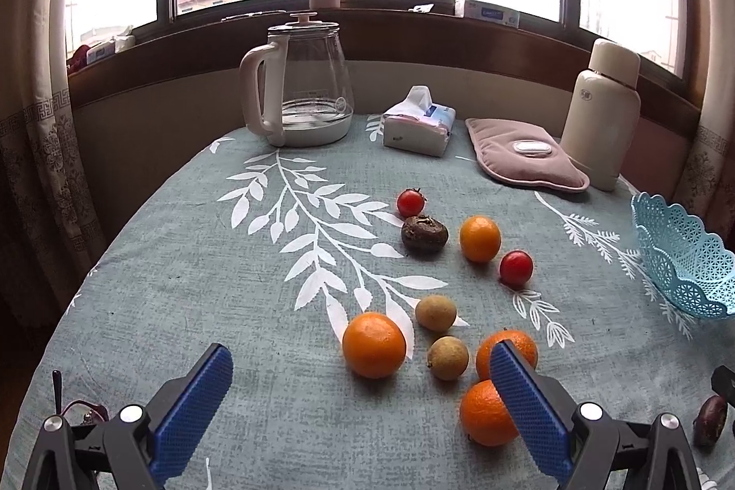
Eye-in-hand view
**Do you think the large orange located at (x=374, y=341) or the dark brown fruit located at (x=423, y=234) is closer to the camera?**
Of the large orange located at (x=374, y=341) and the dark brown fruit located at (x=423, y=234), the camera is closer to the large orange.

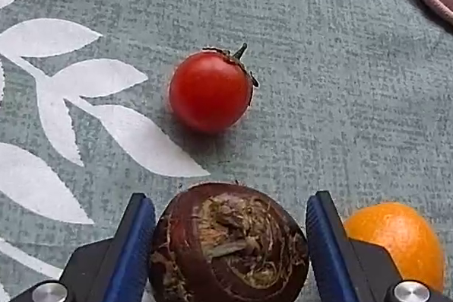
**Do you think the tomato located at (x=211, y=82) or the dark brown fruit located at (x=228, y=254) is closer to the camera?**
Of the tomato located at (x=211, y=82) and the dark brown fruit located at (x=228, y=254), the camera is closer to the dark brown fruit.

